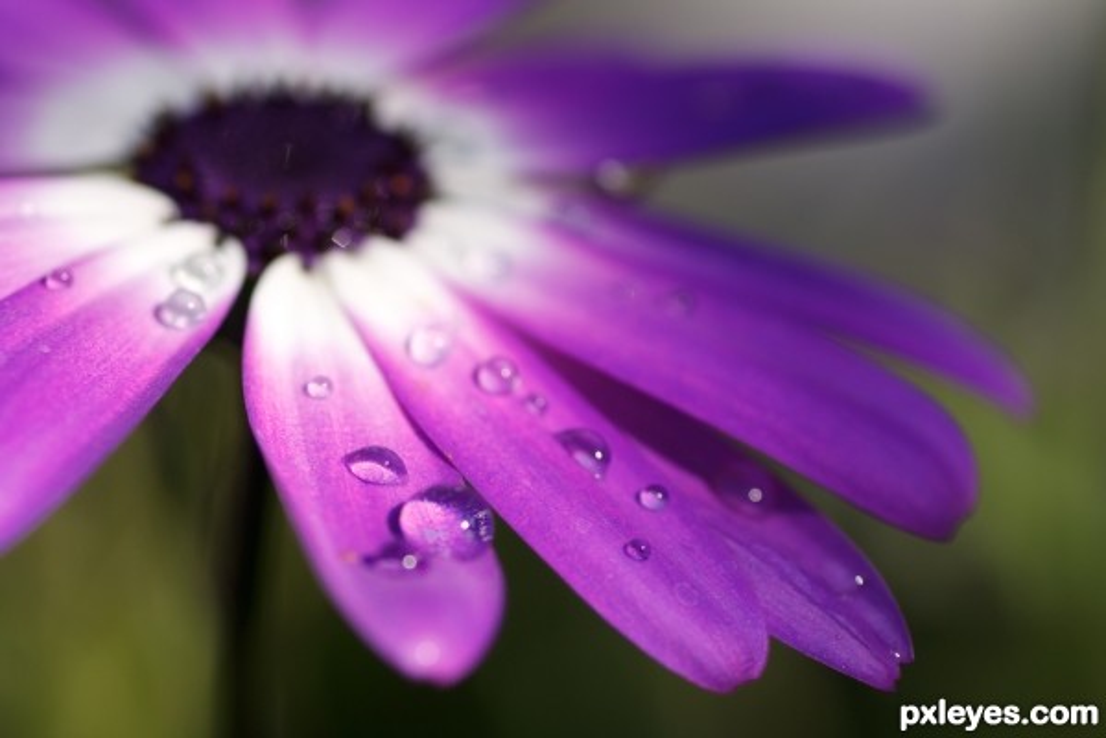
| distance between the dark purple flower center located at (286, 170) and the flower petal located at (723, 368) | 2.2 cm. |
| depth reading for the spot at pixel (668, 285) | 9.9 cm. |
| Distance (the spot at pixel (177, 10), the spot at pixel (922, 580)) | 4.4 cm. |
| the spot at pixel (177, 10) vs the flower petal located at (723, 368) depth delta | 2.1 cm. |
